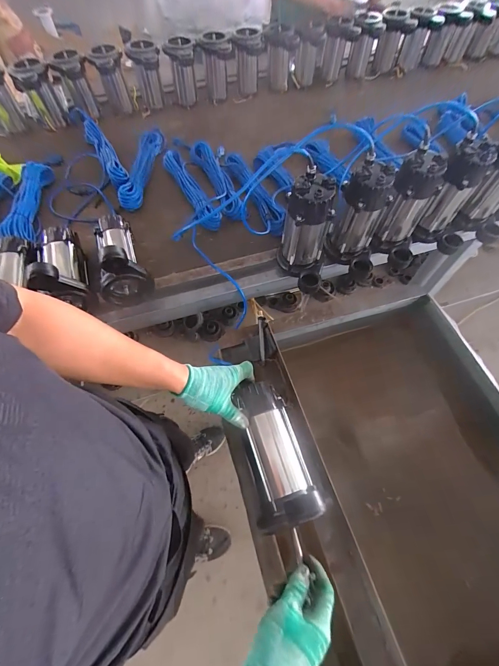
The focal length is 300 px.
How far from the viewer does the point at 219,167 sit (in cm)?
92.7

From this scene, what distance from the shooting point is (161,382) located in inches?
17.90

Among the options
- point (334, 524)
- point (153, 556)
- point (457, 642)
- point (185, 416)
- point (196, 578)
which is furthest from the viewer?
point (185, 416)

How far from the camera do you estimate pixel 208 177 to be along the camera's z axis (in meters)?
0.956

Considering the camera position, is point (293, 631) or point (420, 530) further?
point (420, 530)

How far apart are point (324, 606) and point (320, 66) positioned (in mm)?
1739

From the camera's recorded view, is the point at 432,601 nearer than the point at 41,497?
No

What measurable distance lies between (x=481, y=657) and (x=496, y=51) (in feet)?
6.844

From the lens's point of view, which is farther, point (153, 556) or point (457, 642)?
point (457, 642)

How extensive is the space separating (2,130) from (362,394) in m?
1.487

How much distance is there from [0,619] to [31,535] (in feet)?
0.134

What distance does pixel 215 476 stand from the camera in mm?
1270

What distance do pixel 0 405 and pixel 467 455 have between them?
832mm

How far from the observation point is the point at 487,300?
1562 mm

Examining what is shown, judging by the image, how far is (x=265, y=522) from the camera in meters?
0.453

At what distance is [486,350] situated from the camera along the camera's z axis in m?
1.469

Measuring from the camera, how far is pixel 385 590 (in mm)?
651

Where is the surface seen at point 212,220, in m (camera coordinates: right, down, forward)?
(-0.102, -0.312, 0.833)

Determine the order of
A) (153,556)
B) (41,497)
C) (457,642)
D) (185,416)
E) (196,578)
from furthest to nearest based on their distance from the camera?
(185,416) > (196,578) > (457,642) > (153,556) > (41,497)

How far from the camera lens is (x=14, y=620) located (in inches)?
6.58

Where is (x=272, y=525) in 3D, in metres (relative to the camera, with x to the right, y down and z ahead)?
(0.033, 0.285, 0.444)

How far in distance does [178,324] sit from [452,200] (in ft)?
3.955

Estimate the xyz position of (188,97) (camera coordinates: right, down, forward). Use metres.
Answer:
(-0.252, -0.970, 1.238)
